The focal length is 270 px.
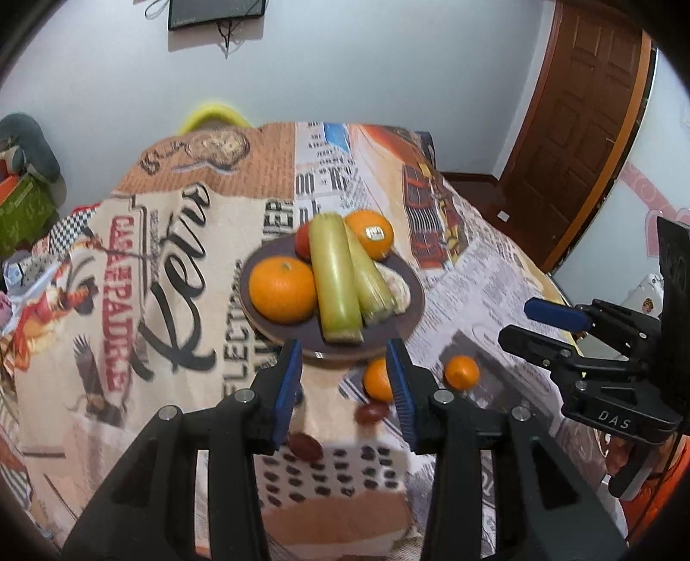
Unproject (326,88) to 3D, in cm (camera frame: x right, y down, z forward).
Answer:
(-9.2, -91.2, 103.8)

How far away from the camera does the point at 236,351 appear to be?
0.715ft

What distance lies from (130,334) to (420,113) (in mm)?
1648

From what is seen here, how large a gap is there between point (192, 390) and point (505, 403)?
0.303m

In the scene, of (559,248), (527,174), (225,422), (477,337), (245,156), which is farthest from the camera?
(527,174)

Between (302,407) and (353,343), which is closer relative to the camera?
(302,407)

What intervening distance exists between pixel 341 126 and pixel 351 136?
0.051 m

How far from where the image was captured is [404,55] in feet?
3.243

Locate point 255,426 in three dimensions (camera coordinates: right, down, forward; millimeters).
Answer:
(-28, 45, 68)

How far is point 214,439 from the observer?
56 mm

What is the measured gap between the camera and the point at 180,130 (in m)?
0.900

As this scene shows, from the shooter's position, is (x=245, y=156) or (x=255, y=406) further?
(x=245, y=156)

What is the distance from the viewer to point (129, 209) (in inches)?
11.40

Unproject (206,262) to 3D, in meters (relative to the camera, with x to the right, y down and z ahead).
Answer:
(-0.165, -0.018, 0.285)

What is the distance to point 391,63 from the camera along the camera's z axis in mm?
1013

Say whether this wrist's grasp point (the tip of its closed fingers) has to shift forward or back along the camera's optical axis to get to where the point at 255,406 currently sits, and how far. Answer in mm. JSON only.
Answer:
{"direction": "back", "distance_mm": 57}

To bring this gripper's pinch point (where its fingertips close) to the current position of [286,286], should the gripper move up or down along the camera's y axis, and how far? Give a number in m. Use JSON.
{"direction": "up", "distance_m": 0.028}

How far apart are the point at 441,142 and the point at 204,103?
143.6 centimetres

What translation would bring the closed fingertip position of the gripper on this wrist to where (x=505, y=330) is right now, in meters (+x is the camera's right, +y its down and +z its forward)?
(0.101, -0.002, 0.013)

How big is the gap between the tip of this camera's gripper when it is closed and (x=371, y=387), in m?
0.090

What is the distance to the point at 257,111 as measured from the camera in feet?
3.305

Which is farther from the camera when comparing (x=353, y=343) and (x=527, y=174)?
(x=527, y=174)

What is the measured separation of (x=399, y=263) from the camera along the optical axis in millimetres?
320

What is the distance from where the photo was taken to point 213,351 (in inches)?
8.41

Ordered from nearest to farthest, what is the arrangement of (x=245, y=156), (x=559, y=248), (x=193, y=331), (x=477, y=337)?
(x=193, y=331)
(x=477, y=337)
(x=245, y=156)
(x=559, y=248)

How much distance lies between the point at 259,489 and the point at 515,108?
7.908ft

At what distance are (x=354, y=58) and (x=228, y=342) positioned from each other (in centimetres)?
133.2
